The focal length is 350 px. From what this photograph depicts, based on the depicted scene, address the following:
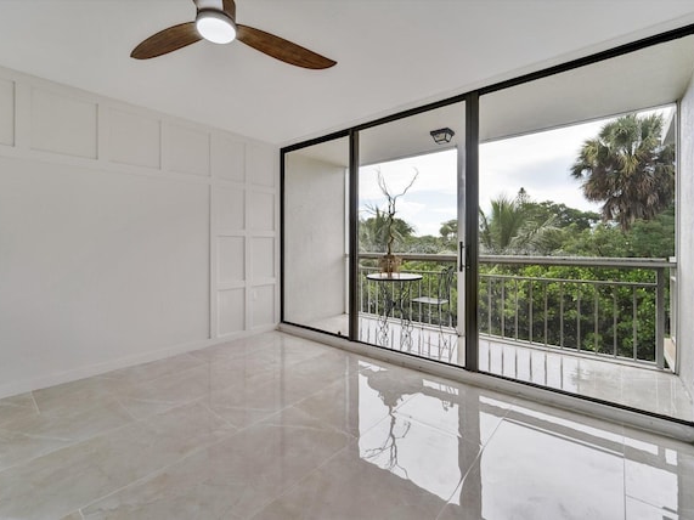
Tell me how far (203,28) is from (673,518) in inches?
119

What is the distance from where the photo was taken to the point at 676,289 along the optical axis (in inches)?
117

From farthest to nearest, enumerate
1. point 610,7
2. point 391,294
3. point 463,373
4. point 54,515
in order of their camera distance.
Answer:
point 391,294 → point 463,373 → point 610,7 → point 54,515

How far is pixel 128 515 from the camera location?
1.45 meters

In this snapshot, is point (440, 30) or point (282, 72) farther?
point (282, 72)

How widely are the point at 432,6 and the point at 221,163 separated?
9.12ft

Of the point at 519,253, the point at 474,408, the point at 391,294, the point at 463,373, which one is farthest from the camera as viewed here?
the point at 391,294

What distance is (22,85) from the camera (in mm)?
2600

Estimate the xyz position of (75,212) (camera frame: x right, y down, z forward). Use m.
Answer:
(-2.26, -0.40, 2.88)

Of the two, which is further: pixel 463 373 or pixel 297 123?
pixel 297 123

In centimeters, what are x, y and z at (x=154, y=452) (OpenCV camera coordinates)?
(-105, 105, 190)

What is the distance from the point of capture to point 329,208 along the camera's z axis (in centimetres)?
555

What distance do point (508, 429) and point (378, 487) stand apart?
0.99 metres

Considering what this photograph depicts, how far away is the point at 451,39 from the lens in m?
2.22

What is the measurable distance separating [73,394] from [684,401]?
14.8 feet

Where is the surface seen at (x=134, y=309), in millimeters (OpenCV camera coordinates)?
(-2000, 463, 3256)

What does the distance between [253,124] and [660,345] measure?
14.6 ft

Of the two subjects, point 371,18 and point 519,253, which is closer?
point 371,18

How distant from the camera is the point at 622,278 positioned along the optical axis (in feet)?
11.3

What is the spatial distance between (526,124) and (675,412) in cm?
269

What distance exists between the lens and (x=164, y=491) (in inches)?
63.0

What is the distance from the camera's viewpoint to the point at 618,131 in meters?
3.07

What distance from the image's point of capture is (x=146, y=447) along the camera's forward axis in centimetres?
195
